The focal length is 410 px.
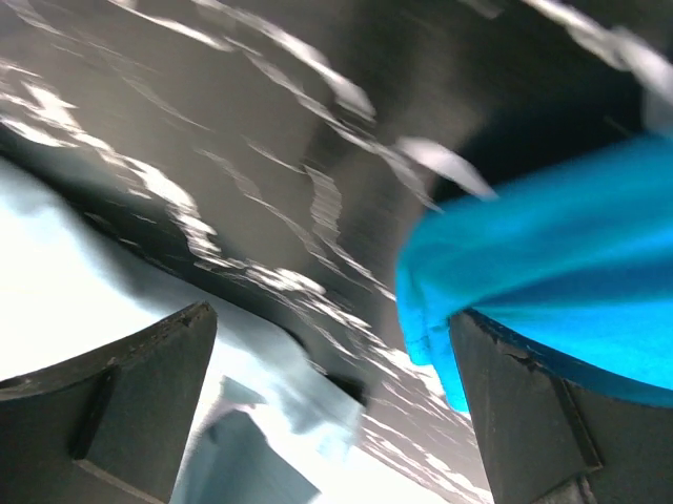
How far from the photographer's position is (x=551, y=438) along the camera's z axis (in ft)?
0.262

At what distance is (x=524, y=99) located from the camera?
0.083m

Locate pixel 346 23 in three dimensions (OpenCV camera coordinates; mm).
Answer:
(2, -50, 87)

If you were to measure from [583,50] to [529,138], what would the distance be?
0.066ft

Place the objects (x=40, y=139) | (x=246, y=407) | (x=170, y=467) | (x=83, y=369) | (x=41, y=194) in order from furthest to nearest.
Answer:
(x=246, y=407), (x=41, y=194), (x=40, y=139), (x=170, y=467), (x=83, y=369)

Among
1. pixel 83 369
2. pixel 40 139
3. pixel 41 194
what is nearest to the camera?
pixel 83 369

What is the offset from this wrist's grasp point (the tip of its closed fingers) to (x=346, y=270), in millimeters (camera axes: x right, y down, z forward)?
(5, -14, 15)

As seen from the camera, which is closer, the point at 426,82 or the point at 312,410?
the point at 426,82

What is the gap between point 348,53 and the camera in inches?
3.63

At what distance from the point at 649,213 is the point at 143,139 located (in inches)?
6.32

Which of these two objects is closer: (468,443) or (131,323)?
(131,323)

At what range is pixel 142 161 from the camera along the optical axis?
167 mm

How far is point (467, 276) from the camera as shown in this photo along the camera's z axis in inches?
5.17

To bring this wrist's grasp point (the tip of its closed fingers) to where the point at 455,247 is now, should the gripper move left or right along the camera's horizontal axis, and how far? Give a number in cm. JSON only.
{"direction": "right", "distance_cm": 3.7}

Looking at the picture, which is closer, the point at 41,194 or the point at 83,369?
the point at 83,369

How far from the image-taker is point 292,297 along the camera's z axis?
0.676 ft

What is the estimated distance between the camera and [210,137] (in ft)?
0.445

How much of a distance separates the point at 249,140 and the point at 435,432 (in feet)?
0.766

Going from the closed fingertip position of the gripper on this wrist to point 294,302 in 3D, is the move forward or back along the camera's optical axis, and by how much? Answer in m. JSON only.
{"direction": "forward", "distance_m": 0.061}

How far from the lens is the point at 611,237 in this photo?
9.9cm

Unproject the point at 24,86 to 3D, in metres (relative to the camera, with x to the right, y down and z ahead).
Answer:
(-0.125, -0.067, 0.161)

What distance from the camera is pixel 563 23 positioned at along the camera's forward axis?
7.1 cm

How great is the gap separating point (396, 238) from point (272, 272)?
78mm

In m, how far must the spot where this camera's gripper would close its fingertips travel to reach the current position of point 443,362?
0.057

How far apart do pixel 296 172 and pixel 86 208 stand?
6.46 inches

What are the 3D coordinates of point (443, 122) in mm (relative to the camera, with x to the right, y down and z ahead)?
(25, -31, 95)

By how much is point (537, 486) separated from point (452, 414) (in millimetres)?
159
